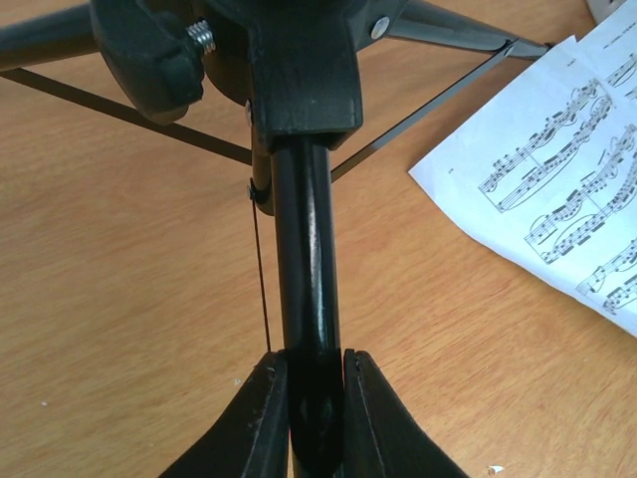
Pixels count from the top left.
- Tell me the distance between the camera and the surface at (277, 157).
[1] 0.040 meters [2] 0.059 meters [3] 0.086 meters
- 3
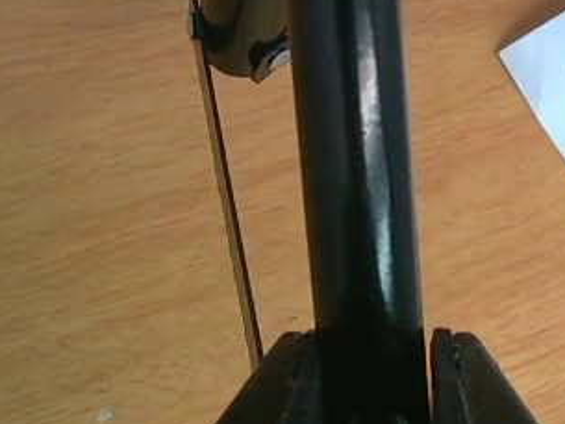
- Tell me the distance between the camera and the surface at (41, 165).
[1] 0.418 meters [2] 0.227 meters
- 2
